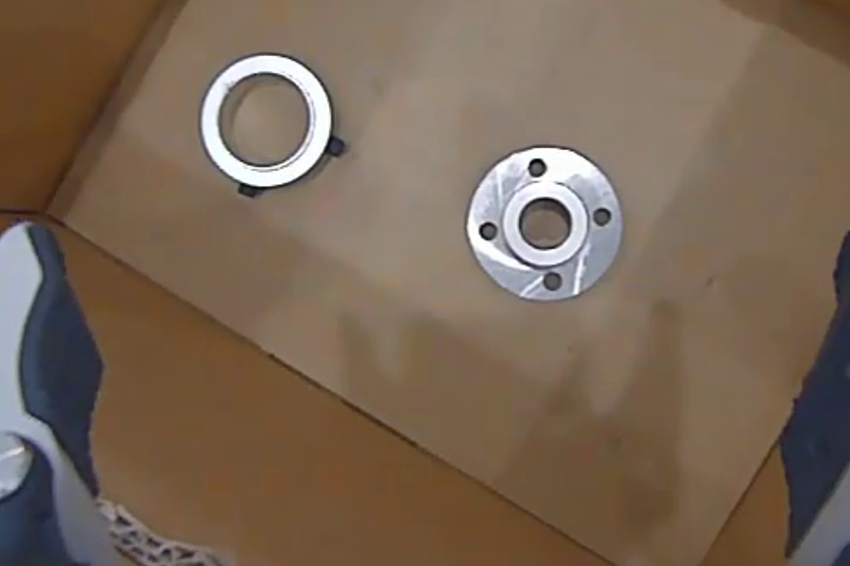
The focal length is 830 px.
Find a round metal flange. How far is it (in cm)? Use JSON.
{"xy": [544, 227], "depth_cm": 31.4}
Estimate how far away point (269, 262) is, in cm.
32.2
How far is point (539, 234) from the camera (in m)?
0.314
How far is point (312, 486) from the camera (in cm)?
23.2
